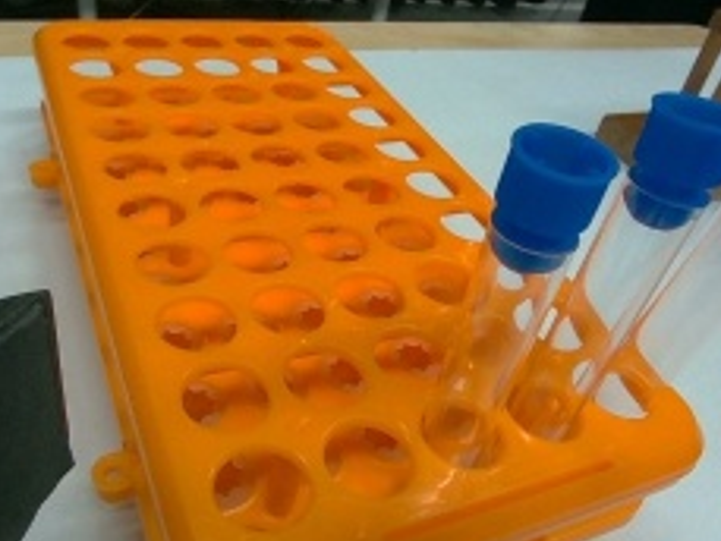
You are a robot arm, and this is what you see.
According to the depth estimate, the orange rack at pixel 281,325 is 16.6 cm from the camera.
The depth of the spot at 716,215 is 13.5 cm.
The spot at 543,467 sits 14.3 cm from the camera.
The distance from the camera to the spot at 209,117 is 23.1 cm.
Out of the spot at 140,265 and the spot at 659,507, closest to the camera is the spot at 140,265.
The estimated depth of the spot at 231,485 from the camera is 13.2 cm.
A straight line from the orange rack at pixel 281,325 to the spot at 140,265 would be 3.8 cm long.
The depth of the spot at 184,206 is 19.0 cm.
